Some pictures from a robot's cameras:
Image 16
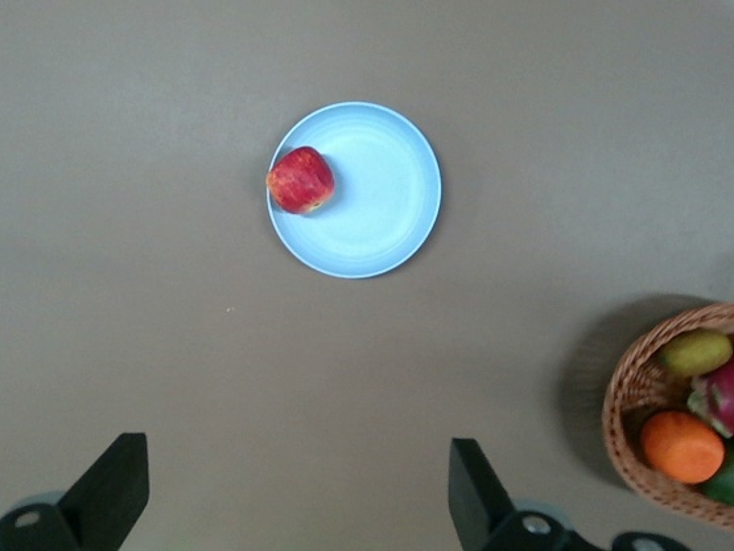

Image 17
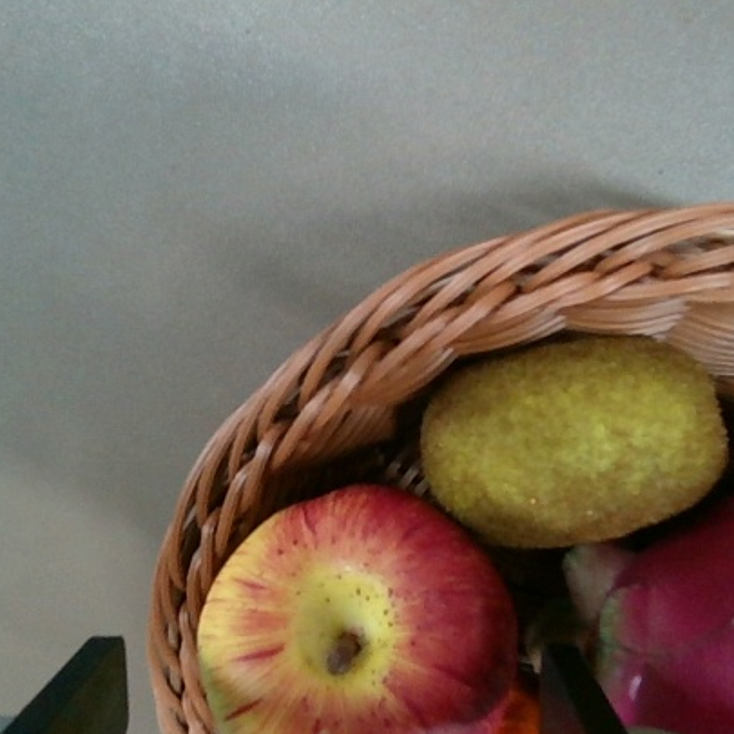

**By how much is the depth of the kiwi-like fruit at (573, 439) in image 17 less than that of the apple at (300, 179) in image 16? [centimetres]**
40.2 centimetres

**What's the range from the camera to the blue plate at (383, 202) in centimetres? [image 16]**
60.2 centimetres

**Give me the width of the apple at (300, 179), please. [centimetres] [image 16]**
7.0 centimetres

